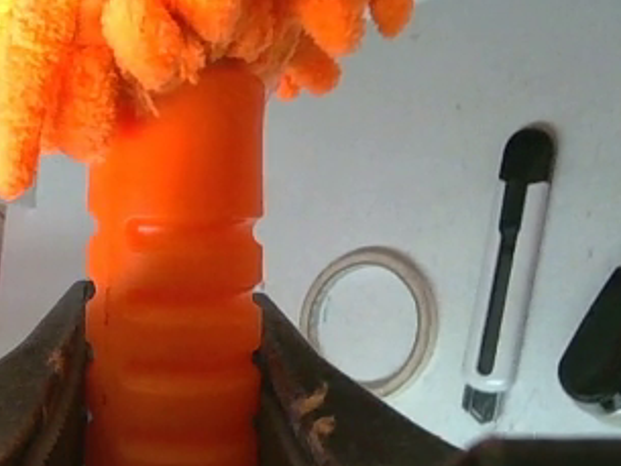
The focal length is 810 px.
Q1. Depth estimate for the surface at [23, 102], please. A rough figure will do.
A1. It's about 0.09 meters away.

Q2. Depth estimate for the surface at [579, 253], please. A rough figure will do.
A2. It's about 0.46 meters away.

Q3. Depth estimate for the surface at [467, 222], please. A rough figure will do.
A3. It's about 0.50 meters away.

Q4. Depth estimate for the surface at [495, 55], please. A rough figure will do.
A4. It's about 0.51 meters away.

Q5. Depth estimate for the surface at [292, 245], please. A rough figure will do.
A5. It's about 0.57 meters away.

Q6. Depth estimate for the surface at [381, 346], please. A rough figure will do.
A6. It's about 0.51 meters away.

